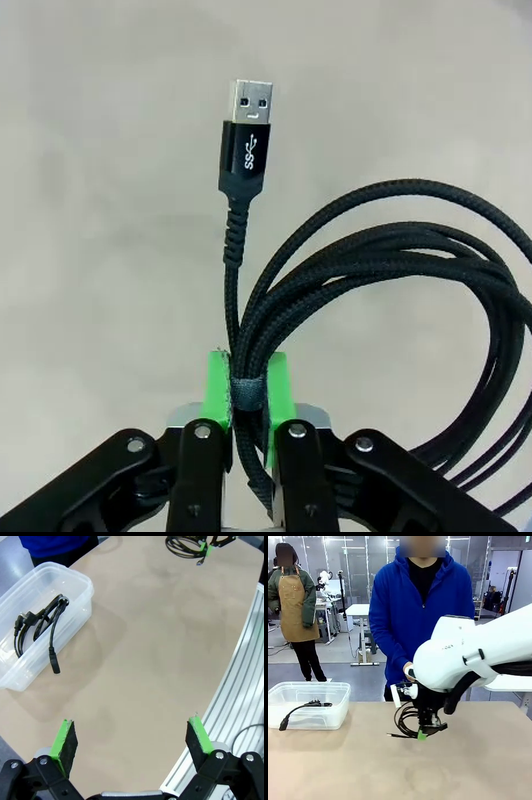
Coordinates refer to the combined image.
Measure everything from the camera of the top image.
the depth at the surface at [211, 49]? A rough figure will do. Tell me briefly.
Maybe 24cm.

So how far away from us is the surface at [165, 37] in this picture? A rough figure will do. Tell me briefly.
I'd say 23cm.

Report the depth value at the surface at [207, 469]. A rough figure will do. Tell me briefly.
9cm from the camera.

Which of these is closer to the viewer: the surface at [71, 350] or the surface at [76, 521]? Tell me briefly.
The surface at [76, 521] is nearer.

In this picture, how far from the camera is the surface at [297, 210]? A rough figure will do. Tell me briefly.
27cm from the camera.

